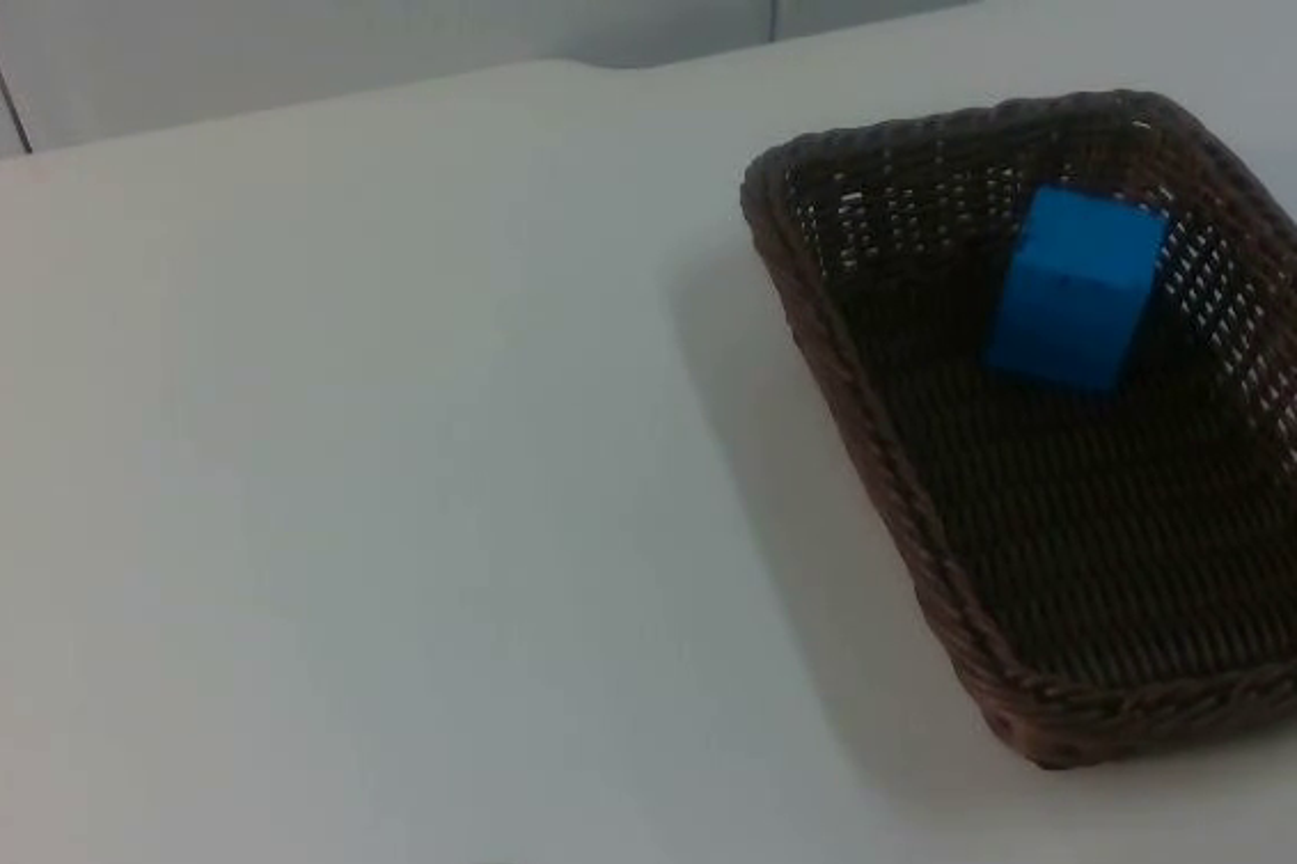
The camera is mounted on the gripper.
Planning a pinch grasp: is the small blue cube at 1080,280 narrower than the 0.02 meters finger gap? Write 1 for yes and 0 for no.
0
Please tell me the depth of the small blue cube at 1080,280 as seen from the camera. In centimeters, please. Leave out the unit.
50.8
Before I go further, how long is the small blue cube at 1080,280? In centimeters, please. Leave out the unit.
6.9
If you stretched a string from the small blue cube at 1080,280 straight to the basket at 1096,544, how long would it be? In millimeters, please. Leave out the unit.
96
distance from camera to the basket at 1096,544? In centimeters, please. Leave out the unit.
49.7
